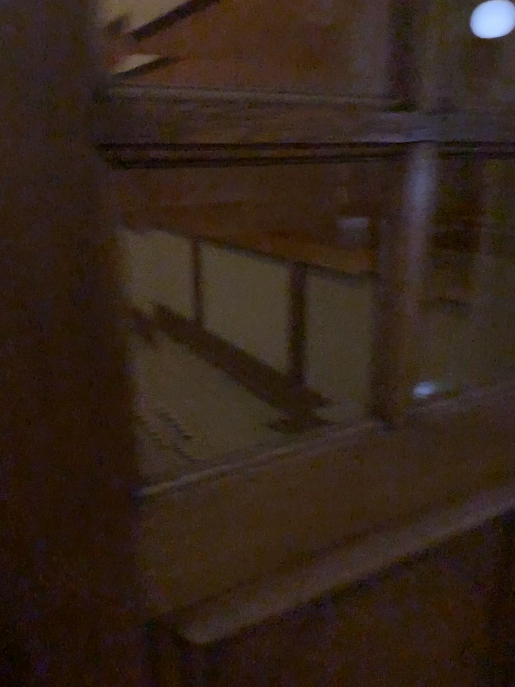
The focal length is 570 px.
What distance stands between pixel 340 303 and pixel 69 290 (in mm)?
2135

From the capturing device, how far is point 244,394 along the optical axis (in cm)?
342

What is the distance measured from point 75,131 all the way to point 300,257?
2313mm

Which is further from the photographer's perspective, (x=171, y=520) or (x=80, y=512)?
(x=171, y=520)

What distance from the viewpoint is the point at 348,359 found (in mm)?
2549

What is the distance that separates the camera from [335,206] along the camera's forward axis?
2383 millimetres

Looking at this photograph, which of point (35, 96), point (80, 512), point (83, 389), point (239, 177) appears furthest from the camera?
point (239, 177)

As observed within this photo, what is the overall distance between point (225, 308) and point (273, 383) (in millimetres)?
604

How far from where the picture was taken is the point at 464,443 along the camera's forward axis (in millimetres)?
723

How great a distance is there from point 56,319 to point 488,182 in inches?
18.3

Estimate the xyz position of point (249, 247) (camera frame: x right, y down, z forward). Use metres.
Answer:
(-0.04, -0.48, 3.04)

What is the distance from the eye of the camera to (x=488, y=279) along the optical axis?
641mm

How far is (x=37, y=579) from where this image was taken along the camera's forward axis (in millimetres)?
530

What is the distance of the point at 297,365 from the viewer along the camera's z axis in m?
2.92

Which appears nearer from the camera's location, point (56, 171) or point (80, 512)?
point (56, 171)

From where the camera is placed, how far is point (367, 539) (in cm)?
76

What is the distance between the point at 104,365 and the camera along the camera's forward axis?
0.48 metres

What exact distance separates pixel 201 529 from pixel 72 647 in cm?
18

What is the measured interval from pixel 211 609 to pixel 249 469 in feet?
0.58

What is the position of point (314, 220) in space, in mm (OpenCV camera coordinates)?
(257, -518, 2547)

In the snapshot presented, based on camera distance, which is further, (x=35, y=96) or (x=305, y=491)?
(x=305, y=491)

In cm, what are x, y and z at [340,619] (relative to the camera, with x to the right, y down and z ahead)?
(13, 43, 86)

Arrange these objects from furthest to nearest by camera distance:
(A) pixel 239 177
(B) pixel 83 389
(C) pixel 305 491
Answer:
(A) pixel 239 177
(C) pixel 305 491
(B) pixel 83 389
